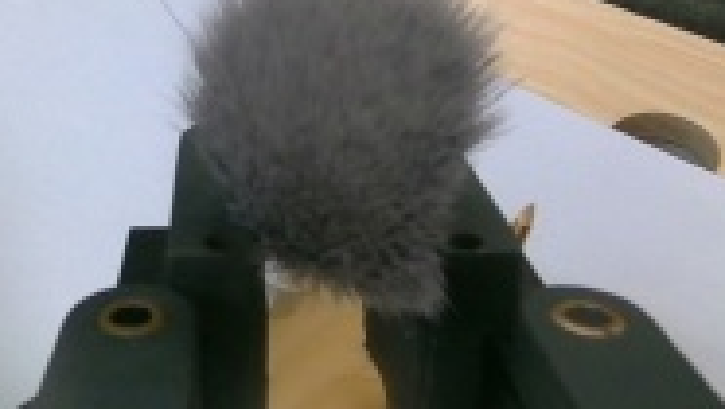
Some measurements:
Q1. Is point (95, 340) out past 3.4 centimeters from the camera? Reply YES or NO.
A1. YES

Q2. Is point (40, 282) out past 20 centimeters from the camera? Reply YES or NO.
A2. YES

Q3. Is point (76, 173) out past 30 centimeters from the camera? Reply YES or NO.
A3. YES

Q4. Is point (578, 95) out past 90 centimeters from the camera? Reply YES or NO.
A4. NO

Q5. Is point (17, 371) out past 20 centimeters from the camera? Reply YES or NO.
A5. YES

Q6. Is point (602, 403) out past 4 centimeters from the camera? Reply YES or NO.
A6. YES

